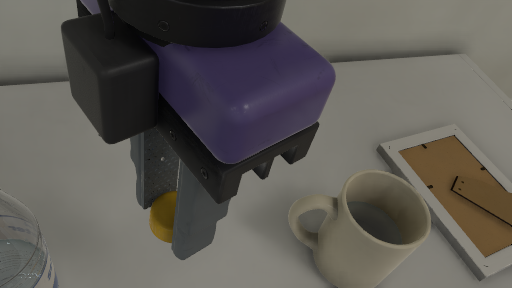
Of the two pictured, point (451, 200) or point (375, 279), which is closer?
point (375, 279)

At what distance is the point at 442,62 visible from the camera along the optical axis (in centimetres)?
72.2

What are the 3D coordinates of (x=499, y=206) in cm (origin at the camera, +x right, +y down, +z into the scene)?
(28.6, 7.3, 50.4)

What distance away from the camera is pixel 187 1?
0.12m

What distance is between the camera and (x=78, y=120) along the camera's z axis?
484 mm

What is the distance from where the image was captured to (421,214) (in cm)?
37.7

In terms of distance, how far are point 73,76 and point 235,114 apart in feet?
0.23

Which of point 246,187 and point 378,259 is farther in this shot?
point 246,187

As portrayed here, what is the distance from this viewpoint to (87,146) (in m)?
0.46

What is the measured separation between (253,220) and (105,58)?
328 millimetres

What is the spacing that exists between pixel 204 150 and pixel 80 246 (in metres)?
0.29

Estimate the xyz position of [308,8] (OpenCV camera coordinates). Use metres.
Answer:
(0.071, -0.183, 0.580)

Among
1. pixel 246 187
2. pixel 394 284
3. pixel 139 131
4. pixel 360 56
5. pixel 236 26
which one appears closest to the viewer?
pixel 236 26

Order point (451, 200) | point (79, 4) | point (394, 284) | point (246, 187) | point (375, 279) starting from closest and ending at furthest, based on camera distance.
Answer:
1. point (79, 4)
2. point (375, 279)
3. point (394, 284)
4. point (246, 187)
5. point (451, 200)

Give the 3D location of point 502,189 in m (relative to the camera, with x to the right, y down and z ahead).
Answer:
(0.305, 0.056, 0.531)

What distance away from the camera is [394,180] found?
1.289 feet

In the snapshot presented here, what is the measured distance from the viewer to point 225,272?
399 millimetres

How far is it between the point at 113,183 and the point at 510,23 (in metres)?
0.72

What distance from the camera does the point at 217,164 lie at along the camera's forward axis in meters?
0.14

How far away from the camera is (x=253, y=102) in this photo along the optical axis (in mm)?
126

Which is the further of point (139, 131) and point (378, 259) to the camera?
point (378, 259)

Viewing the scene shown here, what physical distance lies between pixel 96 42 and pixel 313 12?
0.49 metres

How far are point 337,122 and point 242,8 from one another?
45.5cm
